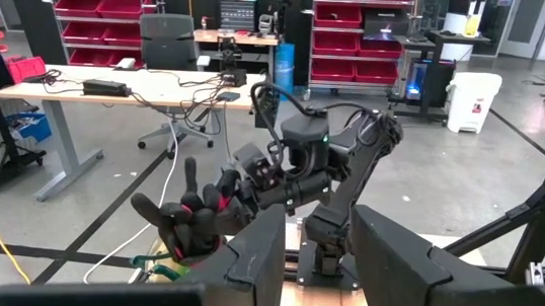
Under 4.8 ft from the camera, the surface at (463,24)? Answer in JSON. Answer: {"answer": false}
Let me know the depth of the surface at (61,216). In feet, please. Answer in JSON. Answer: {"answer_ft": 7.3}
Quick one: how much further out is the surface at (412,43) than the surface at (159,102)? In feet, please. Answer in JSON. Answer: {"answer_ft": 5.0}
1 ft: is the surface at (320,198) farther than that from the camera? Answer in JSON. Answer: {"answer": true}
